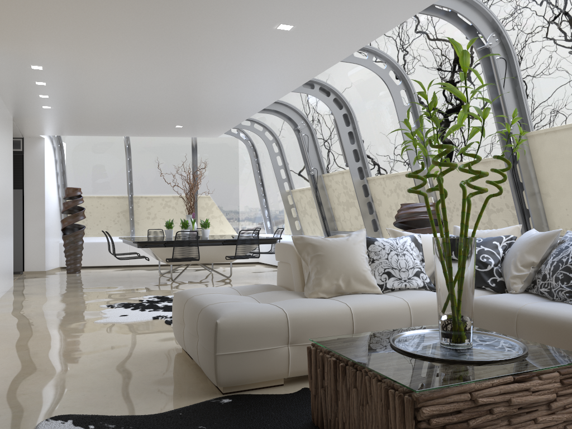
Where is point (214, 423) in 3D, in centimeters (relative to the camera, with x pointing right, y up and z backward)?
(-36, -106, -250)

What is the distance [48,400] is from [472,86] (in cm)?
517

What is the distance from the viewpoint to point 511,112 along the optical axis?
512 cm

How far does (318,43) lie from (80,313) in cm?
405

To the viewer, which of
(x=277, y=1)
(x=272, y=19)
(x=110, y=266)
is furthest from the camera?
(x=110, y=266)

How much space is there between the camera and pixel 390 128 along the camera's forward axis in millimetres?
7250

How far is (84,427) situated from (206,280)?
21.3ft

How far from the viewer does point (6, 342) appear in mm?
4346

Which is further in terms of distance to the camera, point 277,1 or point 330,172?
point 330,172

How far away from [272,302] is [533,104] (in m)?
3.51

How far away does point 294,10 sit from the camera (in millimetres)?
4391

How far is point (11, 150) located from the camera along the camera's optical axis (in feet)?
27.6

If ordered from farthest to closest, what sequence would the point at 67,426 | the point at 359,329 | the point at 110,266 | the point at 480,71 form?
the point at 110,266, the point at 480,71, the point at 359,329, the point at 67,426

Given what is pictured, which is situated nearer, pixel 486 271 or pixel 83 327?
pixel 486 271

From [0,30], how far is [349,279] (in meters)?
4.07

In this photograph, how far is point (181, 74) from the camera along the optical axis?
6.23 metres

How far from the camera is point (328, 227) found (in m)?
9.55

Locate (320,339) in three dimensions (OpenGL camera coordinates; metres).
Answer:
(0.18, -0.64, -2.53)

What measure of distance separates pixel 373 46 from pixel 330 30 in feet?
5.19

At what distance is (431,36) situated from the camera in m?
5.68

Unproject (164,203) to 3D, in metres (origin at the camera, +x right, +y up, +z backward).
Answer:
(-2.99, 0.28, -12.18)

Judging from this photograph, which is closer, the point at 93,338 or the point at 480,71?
the point at 93,338

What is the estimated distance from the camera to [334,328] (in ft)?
10.4
